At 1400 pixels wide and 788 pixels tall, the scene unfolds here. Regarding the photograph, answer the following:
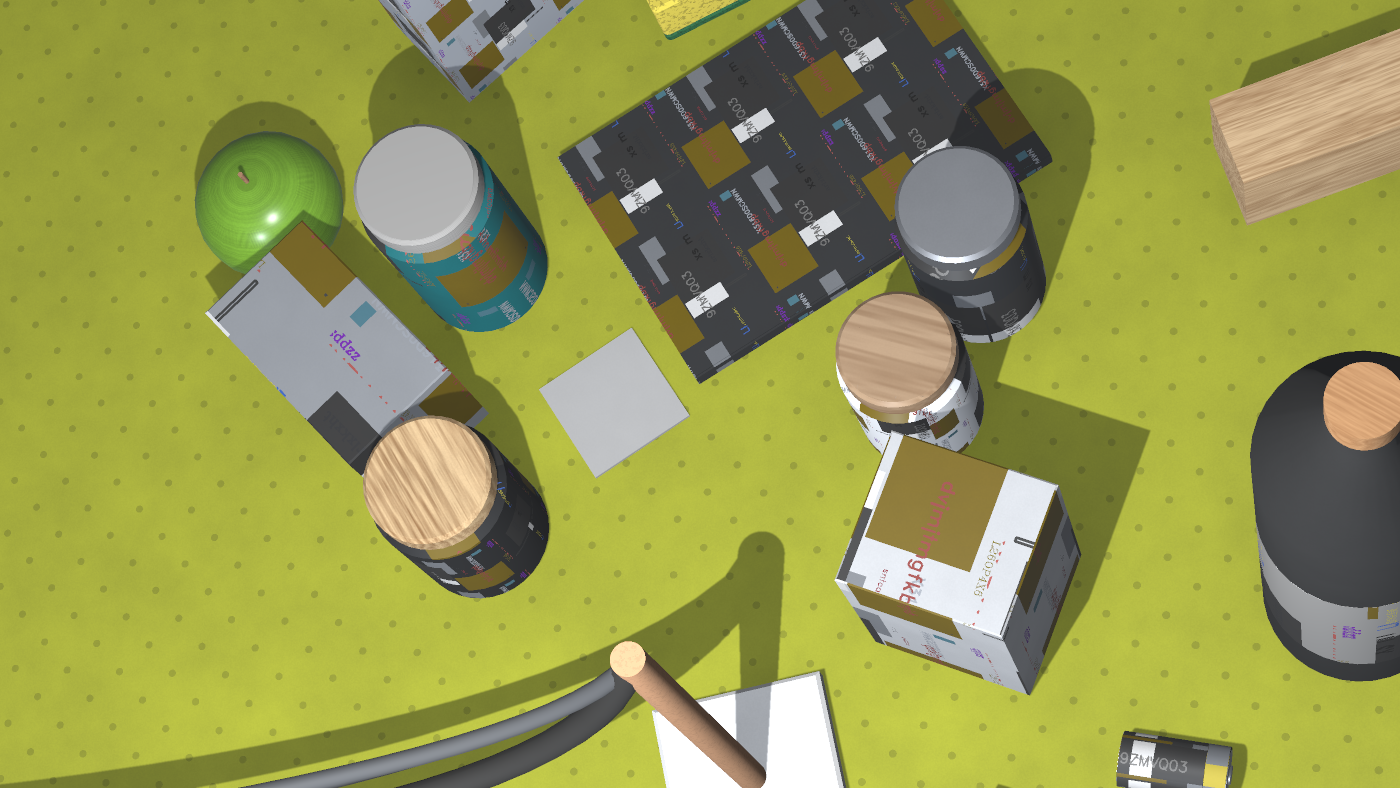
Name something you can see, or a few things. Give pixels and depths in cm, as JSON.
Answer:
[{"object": "jar", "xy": [450, 227], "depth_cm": 143.3}, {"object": "bottle", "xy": [1332, 514], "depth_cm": 118.9}]

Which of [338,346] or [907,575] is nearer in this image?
[907,575]

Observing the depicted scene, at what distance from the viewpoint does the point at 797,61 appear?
5.104 feet

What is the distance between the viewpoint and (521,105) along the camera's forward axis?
159.0 cm

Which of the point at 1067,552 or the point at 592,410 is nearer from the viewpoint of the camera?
the point at 1067,552

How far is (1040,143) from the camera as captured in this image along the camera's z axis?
4.979 feet

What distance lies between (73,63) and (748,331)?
411 mm

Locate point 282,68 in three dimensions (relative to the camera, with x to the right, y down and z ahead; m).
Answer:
(-0.221, -0.172, 1.624)

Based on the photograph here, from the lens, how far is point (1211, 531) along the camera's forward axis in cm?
145.6

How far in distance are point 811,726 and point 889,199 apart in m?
0.27

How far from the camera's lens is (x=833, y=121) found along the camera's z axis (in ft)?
5.06

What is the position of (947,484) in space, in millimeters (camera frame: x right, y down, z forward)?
(109, 40, 1351)

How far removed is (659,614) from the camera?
149.7 centimetres

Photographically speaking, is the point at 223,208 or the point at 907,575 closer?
the point at 907,575

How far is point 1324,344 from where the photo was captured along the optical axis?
147.1cm

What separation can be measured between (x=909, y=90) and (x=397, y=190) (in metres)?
0.27

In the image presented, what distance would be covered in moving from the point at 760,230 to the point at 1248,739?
34.8 cm

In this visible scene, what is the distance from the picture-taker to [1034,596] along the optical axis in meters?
1.37
